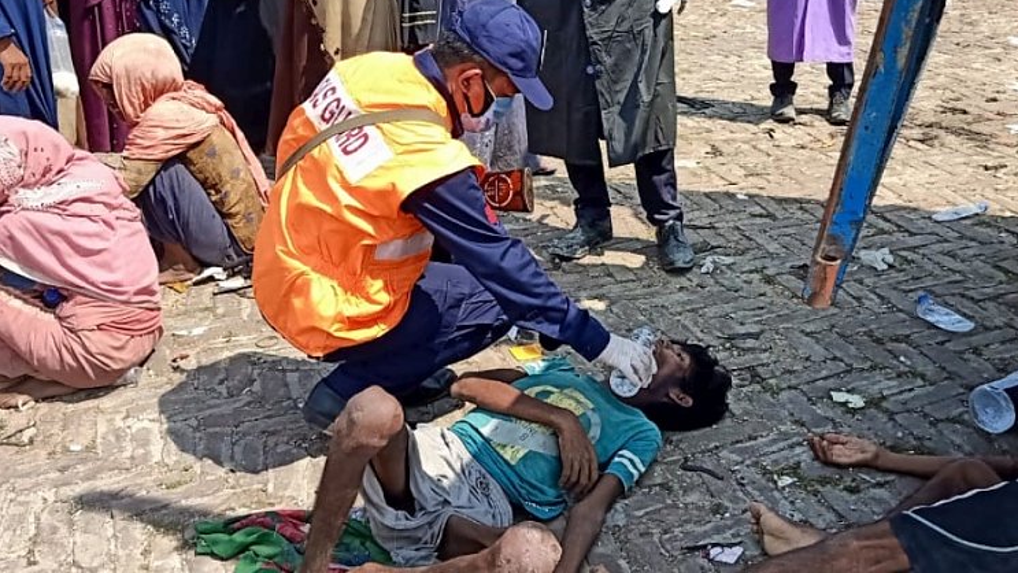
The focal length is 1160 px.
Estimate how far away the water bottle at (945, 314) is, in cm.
405.5
